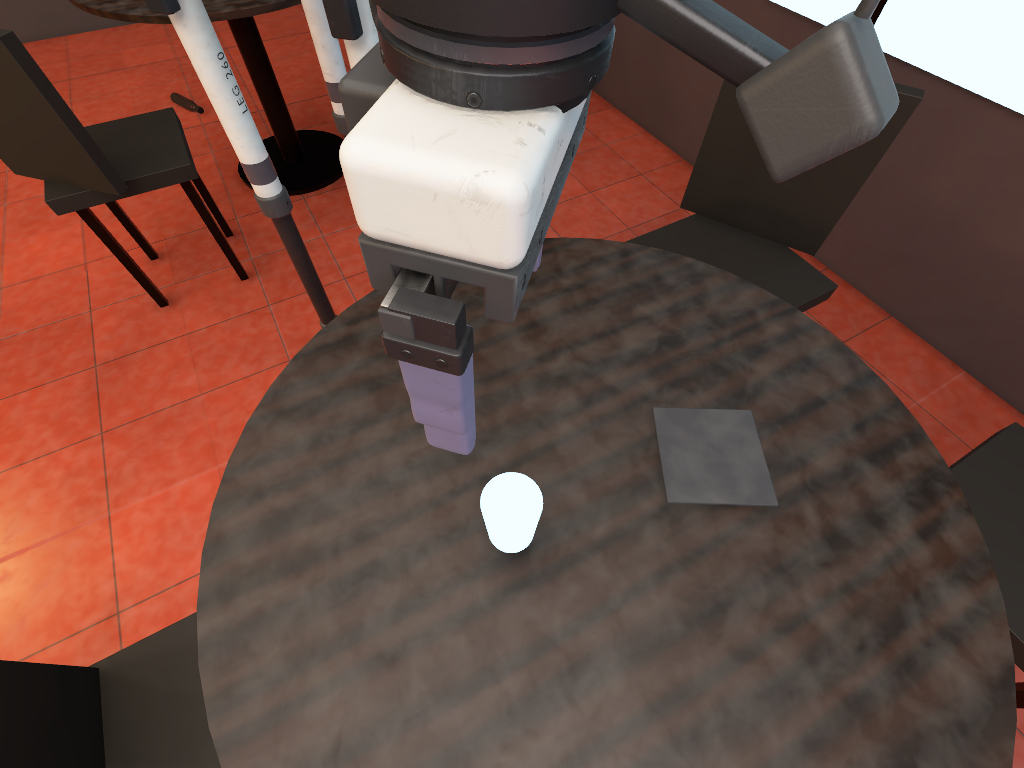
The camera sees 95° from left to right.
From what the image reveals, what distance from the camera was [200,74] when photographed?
0.696 meters

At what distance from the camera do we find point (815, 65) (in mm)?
94

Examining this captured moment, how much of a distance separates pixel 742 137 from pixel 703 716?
1214 millimetres

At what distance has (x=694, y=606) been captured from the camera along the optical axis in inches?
21.02

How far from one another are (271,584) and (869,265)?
2.189m

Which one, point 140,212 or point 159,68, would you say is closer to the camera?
point 140,212

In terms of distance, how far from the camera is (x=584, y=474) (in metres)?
0.621

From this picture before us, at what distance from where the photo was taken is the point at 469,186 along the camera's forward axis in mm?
107

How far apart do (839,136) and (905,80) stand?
203.3 centimetres

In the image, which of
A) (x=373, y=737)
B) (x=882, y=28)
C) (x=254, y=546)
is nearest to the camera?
(x=373, y=737)

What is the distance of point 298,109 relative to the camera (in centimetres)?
264.3

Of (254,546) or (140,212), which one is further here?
(140,212)

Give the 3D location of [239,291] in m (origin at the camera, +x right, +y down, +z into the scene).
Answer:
(-1.073, -0.364, 1.865)

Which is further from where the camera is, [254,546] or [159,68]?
[159,68]

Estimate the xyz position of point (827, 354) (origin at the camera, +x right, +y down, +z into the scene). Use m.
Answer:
(0.489, -0.046, 0.734)

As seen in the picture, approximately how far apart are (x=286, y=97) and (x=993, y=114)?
3.122 m

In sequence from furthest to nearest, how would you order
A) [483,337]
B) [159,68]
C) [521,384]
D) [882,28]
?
[159,68] > [882,28] > [483,337] > [521,384]

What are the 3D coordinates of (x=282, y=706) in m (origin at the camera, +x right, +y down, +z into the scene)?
(-0.232, 0.327, 0.479)

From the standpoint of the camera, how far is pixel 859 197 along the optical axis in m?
1.747

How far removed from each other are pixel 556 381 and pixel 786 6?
75.09 inches

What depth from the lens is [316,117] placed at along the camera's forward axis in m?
2.597

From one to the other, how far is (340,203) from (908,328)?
7.870ft

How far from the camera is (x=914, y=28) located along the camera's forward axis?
1.415 meters
